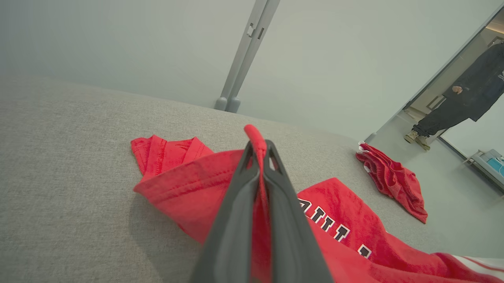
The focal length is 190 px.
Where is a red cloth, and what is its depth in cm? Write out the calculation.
Pixel: (394, 179)
Opposite edges: (384, 194), (403, 167)
Apparent size = sqrt((403 - 384)**2 + (194 - 167)**2) = 33 px
Physical size ~ 6.6 cm
Depth = focal length * physical size / apparent size = 190 * 6.6 / 33 = 38.0 cm
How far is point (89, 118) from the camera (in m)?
0.239
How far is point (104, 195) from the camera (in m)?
0.178
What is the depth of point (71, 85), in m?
0.273
